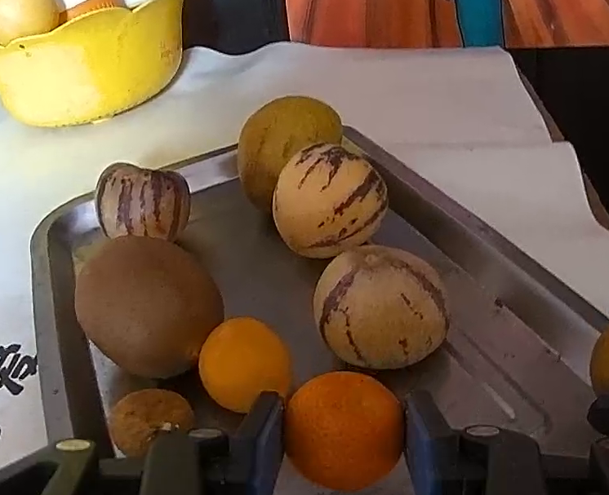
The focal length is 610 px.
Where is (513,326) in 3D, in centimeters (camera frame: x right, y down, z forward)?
(8.4, 3.2, 23.3)

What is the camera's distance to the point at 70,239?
33.1cm

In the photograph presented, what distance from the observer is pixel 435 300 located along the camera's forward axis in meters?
0.212

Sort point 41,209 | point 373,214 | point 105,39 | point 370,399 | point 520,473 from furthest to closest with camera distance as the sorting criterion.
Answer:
point 105,39 > point 41,209 > point 373,214 > point 370,399 > point 520,473

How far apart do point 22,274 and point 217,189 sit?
125 mm

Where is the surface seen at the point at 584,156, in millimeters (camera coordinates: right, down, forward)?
(456, -152, 907)

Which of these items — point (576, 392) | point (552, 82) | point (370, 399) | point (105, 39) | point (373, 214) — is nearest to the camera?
point (370, 399)

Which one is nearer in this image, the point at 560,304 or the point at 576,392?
the point at 576,392

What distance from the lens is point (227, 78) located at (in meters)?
0.531

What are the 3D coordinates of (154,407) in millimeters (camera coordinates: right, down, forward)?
(-50, 53, 193)

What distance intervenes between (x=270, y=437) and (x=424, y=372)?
107 millimetres

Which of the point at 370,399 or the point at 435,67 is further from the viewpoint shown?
the point at 435,67

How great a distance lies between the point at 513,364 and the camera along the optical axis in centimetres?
21.7

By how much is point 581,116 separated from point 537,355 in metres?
0.774

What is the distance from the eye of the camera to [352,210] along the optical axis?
0.264 metres

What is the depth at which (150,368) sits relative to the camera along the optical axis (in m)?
0.217

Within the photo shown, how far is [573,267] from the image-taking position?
0.260 m

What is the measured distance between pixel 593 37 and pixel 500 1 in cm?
16.0

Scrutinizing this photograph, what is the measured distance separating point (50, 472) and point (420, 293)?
0.147 metres

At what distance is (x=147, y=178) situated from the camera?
289 mm

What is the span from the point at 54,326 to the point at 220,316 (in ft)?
0.263

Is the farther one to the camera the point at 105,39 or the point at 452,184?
the point at 105,39

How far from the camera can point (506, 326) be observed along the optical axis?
0.234 meters
